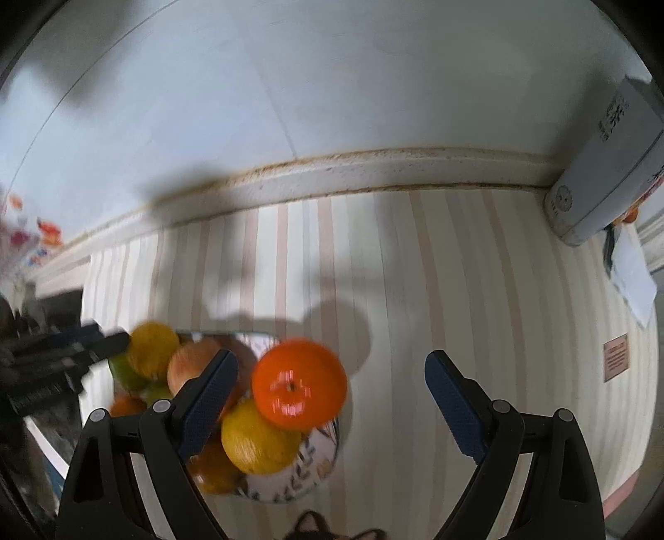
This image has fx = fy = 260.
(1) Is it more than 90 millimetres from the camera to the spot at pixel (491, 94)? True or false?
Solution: True.
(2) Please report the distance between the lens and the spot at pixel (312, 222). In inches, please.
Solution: ~10.1 inches.
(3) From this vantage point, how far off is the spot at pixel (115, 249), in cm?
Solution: ~30.6 centimetres.
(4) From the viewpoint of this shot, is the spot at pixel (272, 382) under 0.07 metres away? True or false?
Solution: False.
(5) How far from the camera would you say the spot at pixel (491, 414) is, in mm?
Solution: ~62 millimetres.
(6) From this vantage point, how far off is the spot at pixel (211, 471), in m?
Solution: ~0.144 metres.
